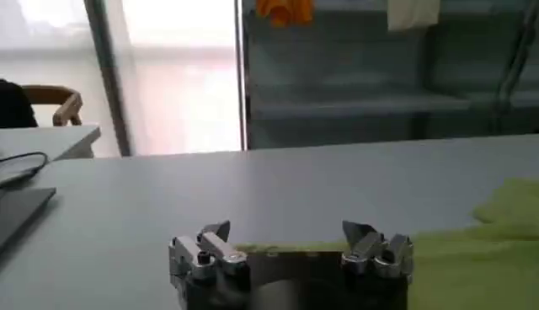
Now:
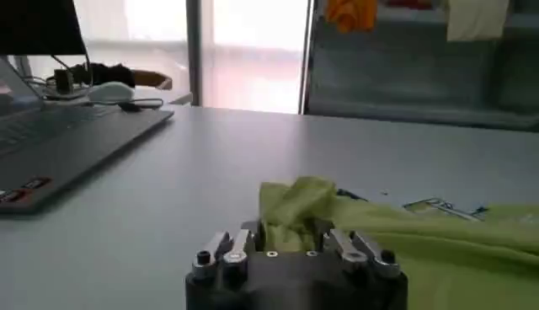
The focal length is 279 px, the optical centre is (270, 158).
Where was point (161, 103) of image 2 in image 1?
[42, 162]
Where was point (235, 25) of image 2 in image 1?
[152, 22]
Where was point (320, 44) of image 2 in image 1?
[253, 39]
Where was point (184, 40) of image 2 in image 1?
[91, 45]
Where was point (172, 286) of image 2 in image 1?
out of view
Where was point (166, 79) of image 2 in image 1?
[72, 95]
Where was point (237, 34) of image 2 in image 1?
[156, 33]
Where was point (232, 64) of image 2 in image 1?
[156, 68]
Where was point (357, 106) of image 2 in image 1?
[305, 109]
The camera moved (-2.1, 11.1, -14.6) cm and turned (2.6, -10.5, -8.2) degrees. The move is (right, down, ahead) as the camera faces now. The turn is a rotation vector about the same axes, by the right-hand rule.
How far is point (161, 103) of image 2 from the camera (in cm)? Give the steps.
Same point in image 1: (42, 162)
Lens distortion: small
With the camera's turn undone = (42, 162) rotated by (-2.6, 10.5, 8.2) degrees = (118, 148)
Disparity in y = 148 − 103 = 45 px
Pixels from centre = 148 − 158 = -10 px
Depth = (focal length × move down − pixels from centre × move ahead) / disparity = (279 × 11.1 − (-10) × (-14.6)) / 45 = (3096.9 − 146) / 45 = 2950.9 / 45 = 65.6 cm
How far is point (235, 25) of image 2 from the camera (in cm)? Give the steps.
Same point in image 1: (152, 22)
Lens distortion: small
With the camera's turn undone = (152, 22) rotated by (-2.6, 10.5, 8.2) degrees = (228, 33)
Disparity in y = 33 − 25 = 8 px, too small to triangulate
Depth ≈ 164.2 cm
